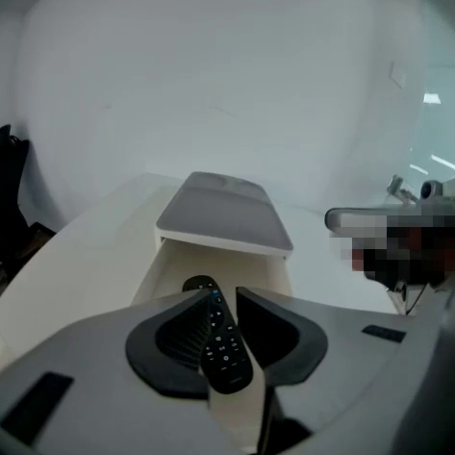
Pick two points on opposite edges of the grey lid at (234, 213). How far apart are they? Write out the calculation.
Actual span ~ 19.2 cm
Edge pixels: (169, 203), (281, 221)
Span in pixels = sqrt((281 - 169)**2 + (221 - 203)**2) = 113 px
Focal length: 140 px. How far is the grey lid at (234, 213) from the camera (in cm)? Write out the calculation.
Depth = focal length * actual span / span in pixels = 140 * 19.2 / 113 = 23.8 cm
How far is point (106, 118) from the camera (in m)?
0.40
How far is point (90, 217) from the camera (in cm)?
27.4
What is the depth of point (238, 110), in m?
0.38
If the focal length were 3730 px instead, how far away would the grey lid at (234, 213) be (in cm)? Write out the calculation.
Depth = focal length * actual span / span in pixels = 3730 * 19.2 / 113 = 633.8 cm
